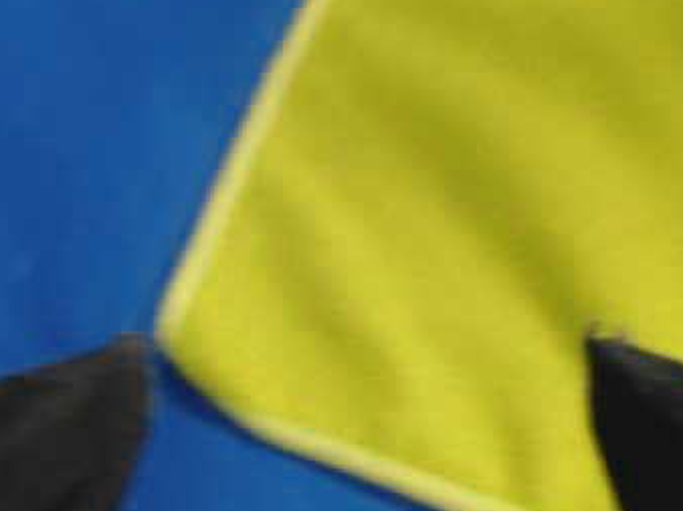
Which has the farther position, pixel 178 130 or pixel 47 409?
pixel 178 130

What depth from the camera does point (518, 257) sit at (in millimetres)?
285

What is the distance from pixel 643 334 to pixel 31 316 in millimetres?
132

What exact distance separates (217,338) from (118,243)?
3.5 centimetres

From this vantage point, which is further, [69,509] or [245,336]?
[245,336]

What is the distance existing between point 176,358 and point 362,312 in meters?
0.041

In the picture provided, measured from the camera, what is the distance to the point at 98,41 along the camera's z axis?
32.2 cm

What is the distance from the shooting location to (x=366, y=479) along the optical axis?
0.254m

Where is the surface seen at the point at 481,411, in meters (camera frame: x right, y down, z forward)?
(0.029, 0.032, 0.263)

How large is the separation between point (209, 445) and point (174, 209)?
0.062 meters

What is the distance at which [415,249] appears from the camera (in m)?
0.286

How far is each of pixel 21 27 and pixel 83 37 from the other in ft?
0.054

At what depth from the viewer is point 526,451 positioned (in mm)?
258

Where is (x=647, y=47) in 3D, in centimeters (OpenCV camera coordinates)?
(7.5, -5.1, 31.9)

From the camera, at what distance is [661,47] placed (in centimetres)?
31.9

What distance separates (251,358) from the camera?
0.271m

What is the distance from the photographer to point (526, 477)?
254 millimetres

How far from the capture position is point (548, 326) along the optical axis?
0.275 m

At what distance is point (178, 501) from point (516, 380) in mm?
74

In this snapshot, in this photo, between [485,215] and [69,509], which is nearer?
[69,509]

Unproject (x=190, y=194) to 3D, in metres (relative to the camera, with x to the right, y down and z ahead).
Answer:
(-0.035, -0.014, 0.297)
